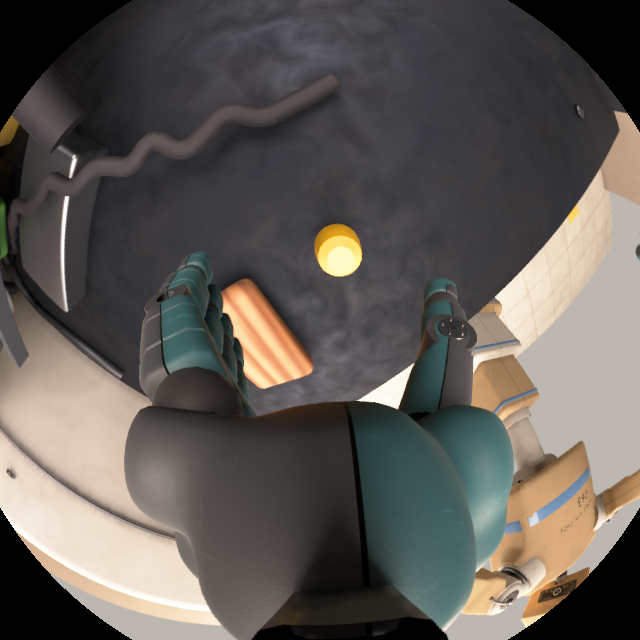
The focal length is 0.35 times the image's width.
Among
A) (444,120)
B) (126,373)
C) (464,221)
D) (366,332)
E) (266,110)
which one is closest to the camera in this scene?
(266,110)

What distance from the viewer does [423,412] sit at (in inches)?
3.03

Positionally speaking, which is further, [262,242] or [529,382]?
[529,382]

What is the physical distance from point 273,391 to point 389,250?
443 mm

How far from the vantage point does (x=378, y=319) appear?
0.42 meters

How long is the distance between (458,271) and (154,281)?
0.59 metres

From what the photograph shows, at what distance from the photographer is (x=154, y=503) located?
0.075 feet

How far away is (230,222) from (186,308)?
28.6 centimetres

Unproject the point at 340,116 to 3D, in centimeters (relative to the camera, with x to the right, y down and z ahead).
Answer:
(2.8, -27.6, 21.4)

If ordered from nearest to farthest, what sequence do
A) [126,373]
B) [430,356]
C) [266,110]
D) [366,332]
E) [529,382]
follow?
[430,356] < [266,110] < [366,332] < [529,382] < [126,373]

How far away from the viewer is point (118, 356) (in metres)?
0.49

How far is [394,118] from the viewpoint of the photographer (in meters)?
0.21

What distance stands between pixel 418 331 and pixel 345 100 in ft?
1.46

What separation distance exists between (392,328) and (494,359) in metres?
0.48

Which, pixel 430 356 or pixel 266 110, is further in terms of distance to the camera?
pixel 266 110

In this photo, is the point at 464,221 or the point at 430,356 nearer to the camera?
the point at 430,356

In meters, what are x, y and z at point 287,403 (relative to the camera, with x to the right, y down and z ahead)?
(-0.092, 0.236, 0.599)

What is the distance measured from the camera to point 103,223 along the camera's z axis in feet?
0.87

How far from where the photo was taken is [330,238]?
279mm

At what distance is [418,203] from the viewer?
29.0 cm

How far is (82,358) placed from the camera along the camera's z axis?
0.48 meters

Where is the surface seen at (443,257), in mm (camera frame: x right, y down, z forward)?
(219, -111, 344)

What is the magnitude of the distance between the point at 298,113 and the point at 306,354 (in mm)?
417
